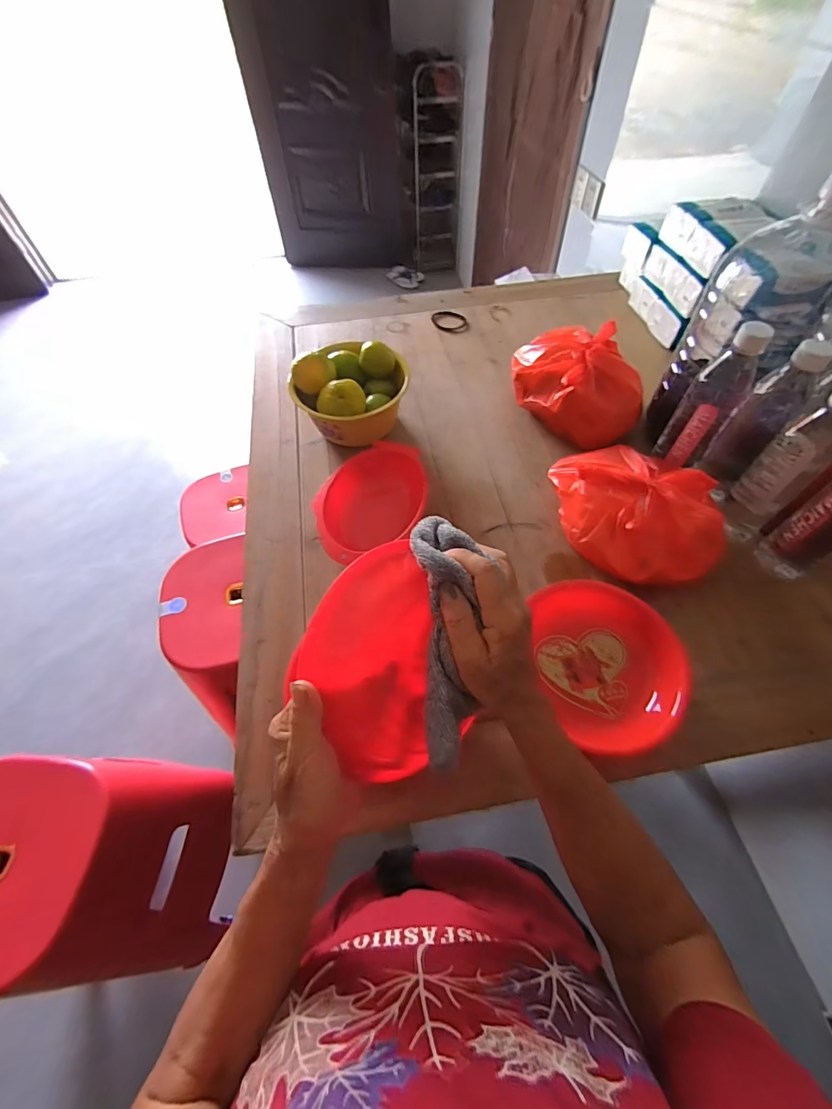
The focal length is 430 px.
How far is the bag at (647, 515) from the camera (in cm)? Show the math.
Edges: (559, 516), (723, 516)
Physical size ≈ 21.8 cm
Size in pixels = 723 − 559 = 164 px
Distance from the camera = focal length × physical size / size in pixels = 430 × 21.8 / 164 = 57.2 cm
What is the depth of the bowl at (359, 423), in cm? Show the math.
Edges: (287, 387), (407, 387)
Physical size ≈ 19.3 cm
Size in pixels = 407 − 287 = 120 px
Distance from the camera = focal length × physical size / size in pixels = 430 × 19.3 / 120 = 69.2 cm
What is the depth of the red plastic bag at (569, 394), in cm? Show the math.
Edges: (513, 386), (642, 386)
Physical size ≈ 20.7 cm
Size in pixels = 642 − 513 = 129 px
Distance from the camera = focal length × physical size / size in pixels = 430 × 20.7 / 129 = 69.0 cm
